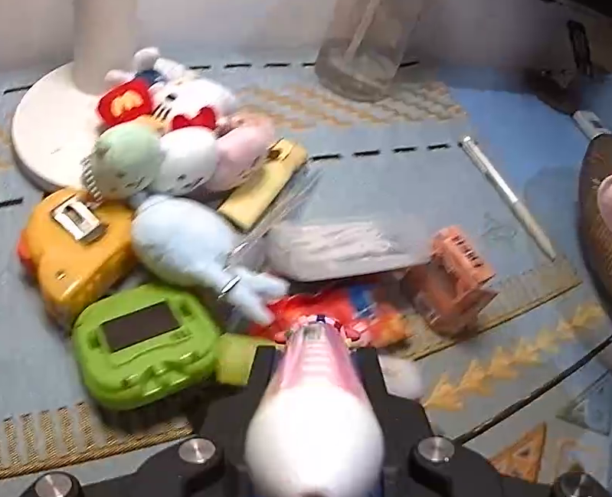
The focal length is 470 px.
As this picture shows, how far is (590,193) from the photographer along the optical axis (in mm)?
373

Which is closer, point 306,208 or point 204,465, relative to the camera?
point 204,465

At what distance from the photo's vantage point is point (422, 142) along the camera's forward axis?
422 millimetres

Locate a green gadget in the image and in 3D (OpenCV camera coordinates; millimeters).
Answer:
(144, 339), at (-79, 45, 219)

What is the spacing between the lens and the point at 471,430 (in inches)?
10.46

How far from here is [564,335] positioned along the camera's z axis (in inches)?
13.06

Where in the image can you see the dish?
[597, 171]

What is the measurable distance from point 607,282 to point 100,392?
0.39 m

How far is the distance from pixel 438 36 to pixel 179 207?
1.237ft

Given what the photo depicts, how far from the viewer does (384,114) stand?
432 millimetres

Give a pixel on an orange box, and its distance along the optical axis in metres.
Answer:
(450, 278), 0.284 metres

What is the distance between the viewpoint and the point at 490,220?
0.38 meters

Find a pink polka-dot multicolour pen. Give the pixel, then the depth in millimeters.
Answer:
(314, 420), 76 millimeters

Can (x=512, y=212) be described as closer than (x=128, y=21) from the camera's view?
No

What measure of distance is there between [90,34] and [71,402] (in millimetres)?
253

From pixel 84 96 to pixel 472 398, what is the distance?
1.173ft

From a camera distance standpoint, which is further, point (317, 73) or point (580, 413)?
point (317, 73)

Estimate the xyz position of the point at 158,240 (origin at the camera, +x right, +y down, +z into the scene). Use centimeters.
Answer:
(-7.8, -0.4, 24.1)

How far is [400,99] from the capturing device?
0.45 meters

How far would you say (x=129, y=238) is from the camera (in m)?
0.25

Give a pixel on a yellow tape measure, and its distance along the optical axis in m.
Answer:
[75, 240], 0.241 m

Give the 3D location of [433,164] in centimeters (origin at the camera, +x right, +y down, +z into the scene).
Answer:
(11.4, -7.5, 40.6)

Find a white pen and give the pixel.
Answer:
[508, 197]
